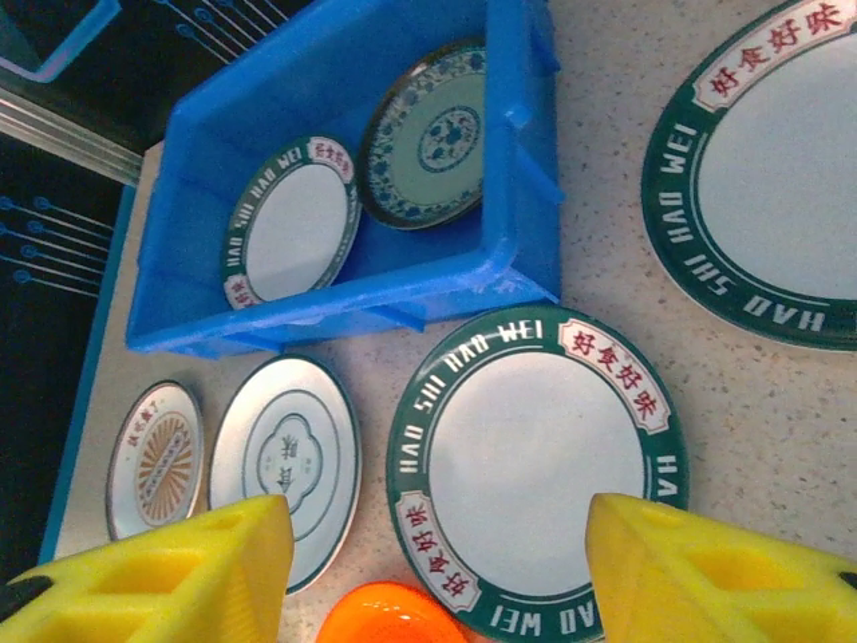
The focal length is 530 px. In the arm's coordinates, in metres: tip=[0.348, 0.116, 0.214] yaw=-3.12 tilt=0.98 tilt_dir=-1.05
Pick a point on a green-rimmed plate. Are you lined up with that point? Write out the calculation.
Green-rimmed plate: pixel (288, 221)
Spot straight below the gripper: (686, 519)
Error right in the image ≈ -0.292 m
Error up in the image ≈ 0.258 m
Image right, in the arm's axes = (cos(yaw), sin(yaw)) = (cos(-3.12), sin(-3.12)) = (-1.000, -0.022)
Image up, in the arm's axes = (-sin(yaw), cos(yaw)) = (0.022, -1.000)
Move = error right × image right + error up × image up = -0.292 × (-1.000, -0.022) + 0.258 × (0.022, -1.000) = (0.298, -0.252) m
New position = tip + move = (0.348, 0.116) + (0.298, -0.252) = (0.646, -0.136) m
Length of the move = √(0.298² + (-0.252)²) = 0.390 m
Lined up (within 0.02 m)? 0.390 ≥ 0.02, so no
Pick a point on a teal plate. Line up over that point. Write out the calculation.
Teal plate: pixel (429, 134)
Spot straight below the gripper: (686, 519)
Error right in the image ≈ -0.130 m
Error up in the image ≈ 0.271 m
Image right, in the arm's axes = (cos(yaw), sin(yaw)) = (cos(-3.12), sin(-3.12)) = (-1.000, -0.022)
Image up, in the arm's axes = (-sin(yaw), cos(yaw)) = (0.022, -1.000)
Move = error right × image right + error up × image up = -0.130 × (-1.000, -0.022) + 0.271 × (0.022, -1.000) = (0.136, -0.268) m
New position = tip + move = (0.348, 0.116) + (0.136, -0.268) = (0.484, -0.152) m
Length of the move = √(0.136² + (-0.268)²) = 0.301 m
Already lined up (within 0.02 m)? 0.301 ≥ 0.02, so no
